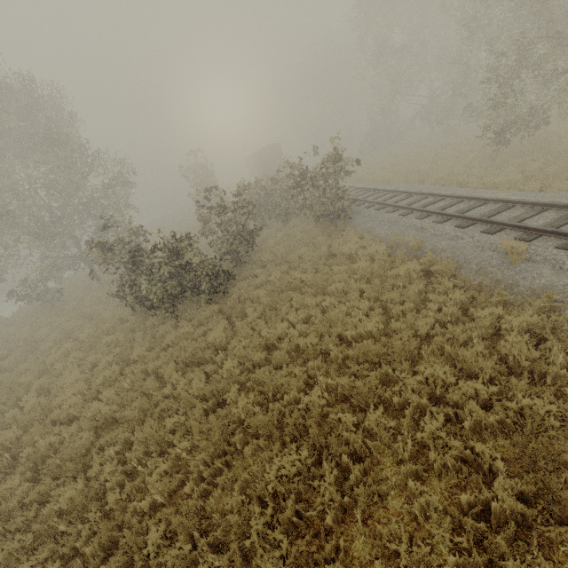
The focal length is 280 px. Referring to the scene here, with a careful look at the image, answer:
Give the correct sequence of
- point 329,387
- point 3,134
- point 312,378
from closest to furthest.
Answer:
1. point 329,387
2. point 312,378
3. point 3,134

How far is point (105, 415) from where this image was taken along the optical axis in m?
7.89

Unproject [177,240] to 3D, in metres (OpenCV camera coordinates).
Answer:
(-4.22, -1.70, 11.21)

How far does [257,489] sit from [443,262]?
7013 mm

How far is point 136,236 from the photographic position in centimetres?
1205

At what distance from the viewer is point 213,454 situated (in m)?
5.66

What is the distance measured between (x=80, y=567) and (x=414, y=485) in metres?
5.64

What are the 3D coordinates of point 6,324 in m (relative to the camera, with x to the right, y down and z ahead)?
(-20.22, 2.94, 20.70)

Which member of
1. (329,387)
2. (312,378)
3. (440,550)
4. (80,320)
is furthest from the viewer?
(80,320)

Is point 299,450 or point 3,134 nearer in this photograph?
point 299,450

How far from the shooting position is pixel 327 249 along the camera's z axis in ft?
40.5

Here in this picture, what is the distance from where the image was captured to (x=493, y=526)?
3.57m

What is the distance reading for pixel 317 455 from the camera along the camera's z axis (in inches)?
198

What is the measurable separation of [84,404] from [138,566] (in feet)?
19.1

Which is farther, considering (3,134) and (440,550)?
(3,134)

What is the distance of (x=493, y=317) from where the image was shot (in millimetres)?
6477

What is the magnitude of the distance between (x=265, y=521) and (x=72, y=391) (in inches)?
318

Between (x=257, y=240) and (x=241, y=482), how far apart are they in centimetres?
1443

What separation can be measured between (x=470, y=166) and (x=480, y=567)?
18182 mm

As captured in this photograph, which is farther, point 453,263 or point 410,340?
point 453,263

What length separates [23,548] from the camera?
5.40m

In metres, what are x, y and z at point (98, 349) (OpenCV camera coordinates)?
(-7.69, 2.70, 11.74)
